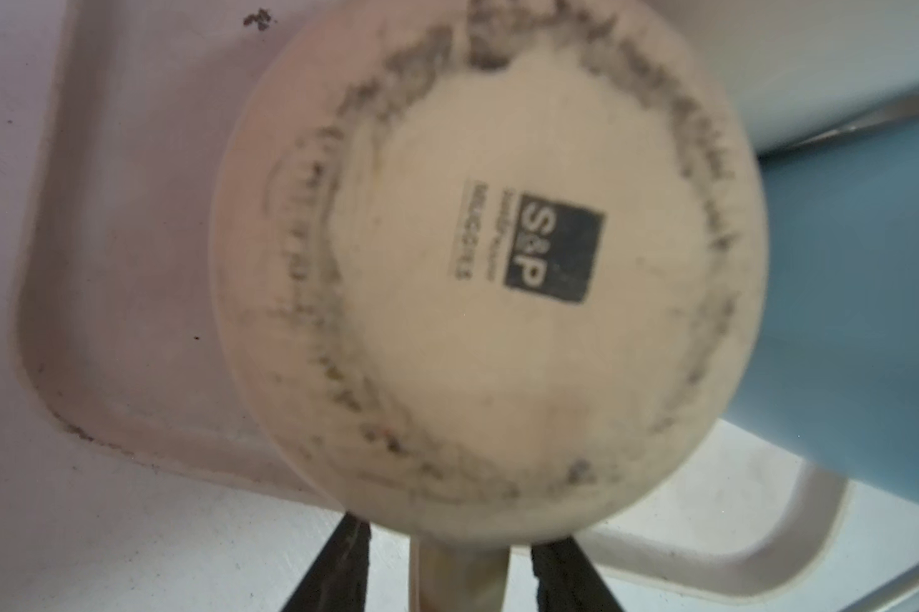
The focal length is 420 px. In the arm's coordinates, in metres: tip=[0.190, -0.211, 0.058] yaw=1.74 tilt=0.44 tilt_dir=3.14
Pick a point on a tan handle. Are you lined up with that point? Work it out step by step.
Tan handle: pixel (439, 602)
Where the gripper would land: (445, 540)
Offset right in the image ≈ -0.002 m
Offset up in the image ≈ -0.001 m
Image right, in the arm's axes = (cos(yaw), sin(yaw)) = (cos(1.74), sin(1.74)) = (-0.168, 0.986)
Image up, in the arm's axes = (-sin(yaw), cos(yaw)) = (-0.986, -0.168)
Move = offset right × image right + offset up × image up = -0.002 × (-0.168, 0.986) + (-0.001) × (-0.986, -0.168) = (0.001, -0.002) m
Goal = tip + move = (0.190, -0.211) + (0.001, -0.002) = (0.191, -0.213) m
Length of the move = √(0.001² + (-0.002)²) = 0.002 m
Lined up (within 0.02 m)? 0.002 < 0.02, so yes
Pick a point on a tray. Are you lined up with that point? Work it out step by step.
Tray: pixel (173, 40)
Where the gripper would land: (445, 540)
Offset right in the image ≈ -0.079 m
Offset up in the image ≈ 0.122 m
Image right, in the arm's axes = (cos(yaw), sin(yaw)) = (cos(1.74), sin(1.74)) = (-0.168, 0.986)
Image up, in the arm's axes = (-sin(yaw), cos(yaw)) = (-0.986, -0.168)
Move = offset right × image right + offset up × image up = -0.079 × (-0.168, 0.986) + 0.122 × (-0.986, -0.168) = (-0.107, -0.098) m
Goal = tip + move = (0.190, -0.211) + (-0.107, -0.098) = (0.083, -0.309) m
Length of the move = √((-0.107)² + (-0.098)²) = 0.145 m
Lined up (within 0.02 m)? 0.145 ≥ 0.02, so no
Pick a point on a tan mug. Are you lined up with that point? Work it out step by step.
Tan mug: pixel (489, 217)
Where the gripper would land: (445, 540)
Offset right in the image ≈ 0.002 m
Offset up in the image ≈ 0.061 m
Image right, in the arm's axes = (cos(yaw), sin(yaw)) = (cos(1.74), sin(1.74)) = (-0.168, 0.986)
Image up, in the arm's axes = (-sin(yaw), cos(yaw)) = (-0.986, -0.168)
Move = offset right × image right + offset up × image up = 0.002 × (-0.168, 0.986) + 0.061 × (-0.986, -0.168) = (-0.060, -0.008) m
Goal = tip + move = (0.190, -0.211) + (-0.060, -0.008) = (0.130, -0.219) m
Length of the move = √((-0.060)² + (-0.008)²) = 0.061 m
Lined up (within 0.02 m)? 0.061 ≥ 0.02, so no
